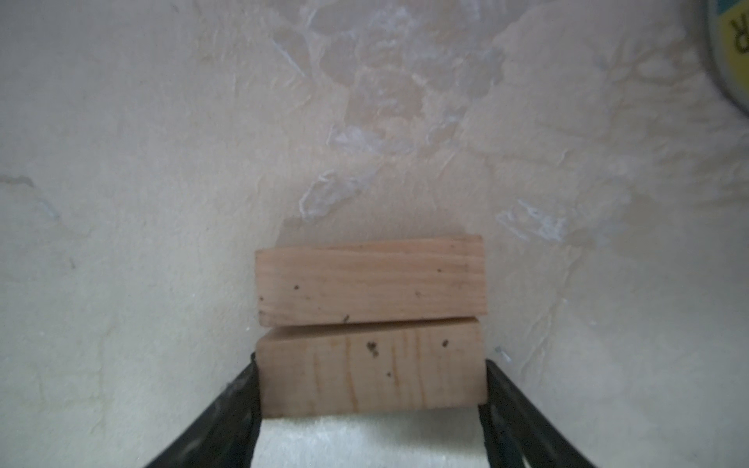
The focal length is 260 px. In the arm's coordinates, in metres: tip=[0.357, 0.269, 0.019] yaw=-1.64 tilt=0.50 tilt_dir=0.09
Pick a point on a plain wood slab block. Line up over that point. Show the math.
Plain wood slab block: at (417, 278)
Going straight down, the gripper lands at: (367, 381)
Offset right in the picture ~ 0.018 m
Offset up in the picture ~ 0.036 m
Picture right, in the arm's axes = (cos(yaw), sin(yaw)) = (cos(-1.64), sin(-1.64)) = (-0.069, -0.998)
Picture up, in the arm's axes = (-sin(yaw), cos(yaw)) = (0.998, -0.069)
Move = offset right * picture right + offset up * picture up = 0.018 * (-0.069, -0.998) + 0.036 * (0.998, -0.069) = (0.035, -0.020) m
Target = tip + move = (0.357, 0.269) + (0.035, -0.020) = (0.392, 0.249) m
Length of the move = sqrt(0.035**2 + (-0.020)**2) = 0.040 m
Already lined up (within 0.02 m)? 0.040 >= 0.02, so no
